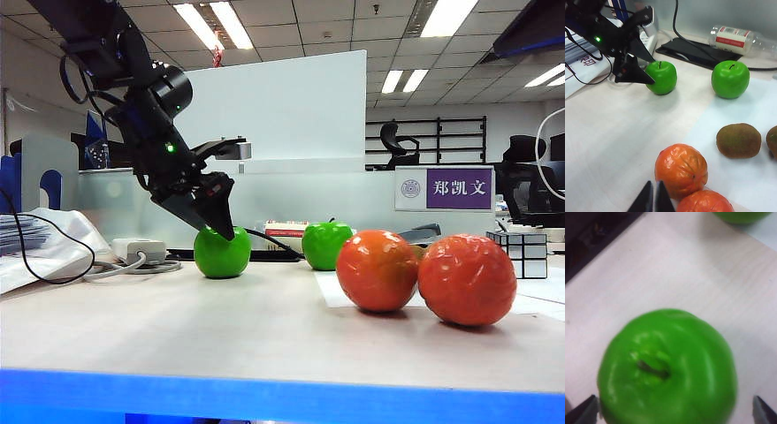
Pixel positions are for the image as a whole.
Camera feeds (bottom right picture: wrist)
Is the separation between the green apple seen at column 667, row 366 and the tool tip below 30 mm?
Yes
